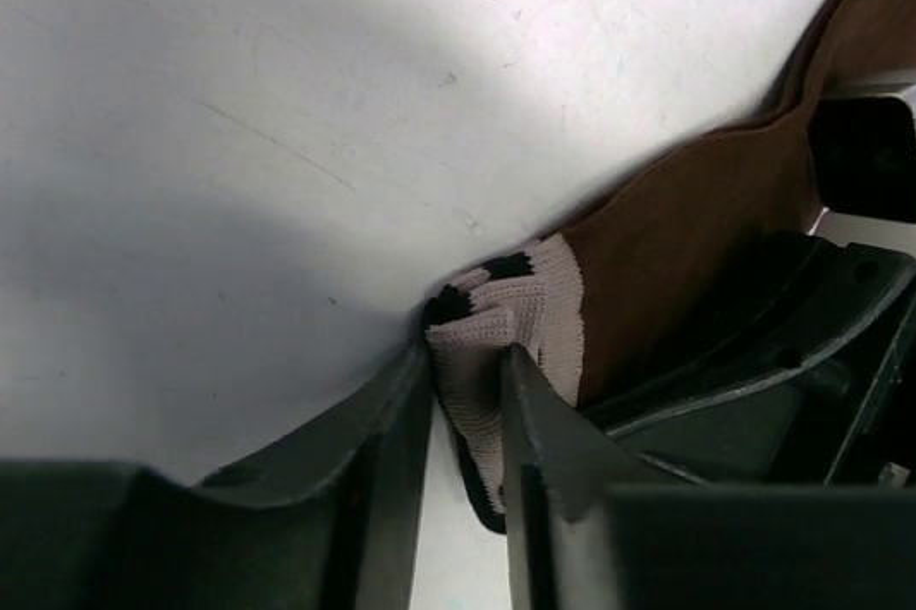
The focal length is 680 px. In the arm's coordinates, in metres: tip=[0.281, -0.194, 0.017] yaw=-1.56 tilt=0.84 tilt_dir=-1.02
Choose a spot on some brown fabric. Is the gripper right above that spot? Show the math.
Brown fabric: pixel (652, 248)
Where the gripper would land: (464, 354)
Gap right in the image ≈ 0.069 m
Gap up in the image ≈ 0.003 m
Image right, in the arm's axes = (cos(yaw), sin(yaw)) = (cos(-1.56), sin(-1.56)) = (0.011, -1.000)
Image up, in the arm's axes = (-sin(yaw), cos(yaw)) = (1.000, 0.011)
Move = gap right × image right + gap up × image up = 0.069 × (0.011, -1.000) + 0.003 × (1.000, 0.011) = (0.004, -0.069) m
New position = tip + move = (0.281, -0.194) + (0.004, -0.069) = (0.285, -0.263) m
Distance to move = √(0.004² + (-0.069)²) = 0.069 m
Lined up (within 0.02 m)? 0.069 ≥ 0.02, so no
